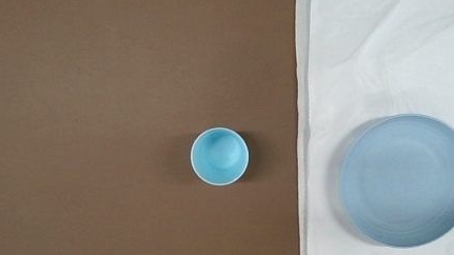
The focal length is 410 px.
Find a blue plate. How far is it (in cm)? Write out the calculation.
Location: (408, 172)
Endpoints: (407, 115), (407, 246)
Size in the image = 246 - 115 = 131 px
True size ~ 19.4 cm
Distance = focal length * true size / size in the image = 410 * 19.4 / 131 = 60.7 cm
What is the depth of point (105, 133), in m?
0.619
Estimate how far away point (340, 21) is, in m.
0.586
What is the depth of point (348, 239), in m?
0.621
